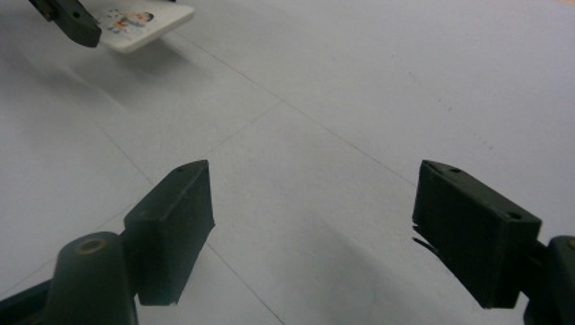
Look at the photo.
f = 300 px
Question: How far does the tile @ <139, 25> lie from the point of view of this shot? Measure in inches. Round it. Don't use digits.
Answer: seven inches

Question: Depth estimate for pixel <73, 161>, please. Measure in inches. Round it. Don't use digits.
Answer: six inches

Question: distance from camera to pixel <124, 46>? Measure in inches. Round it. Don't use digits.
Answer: six inches

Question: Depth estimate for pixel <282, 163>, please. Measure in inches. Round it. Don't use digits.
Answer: six inches

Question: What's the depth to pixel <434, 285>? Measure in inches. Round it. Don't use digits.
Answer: five inches

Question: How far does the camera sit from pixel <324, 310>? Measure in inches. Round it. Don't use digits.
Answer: five inches

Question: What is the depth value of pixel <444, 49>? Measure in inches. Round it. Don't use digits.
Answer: nine inches

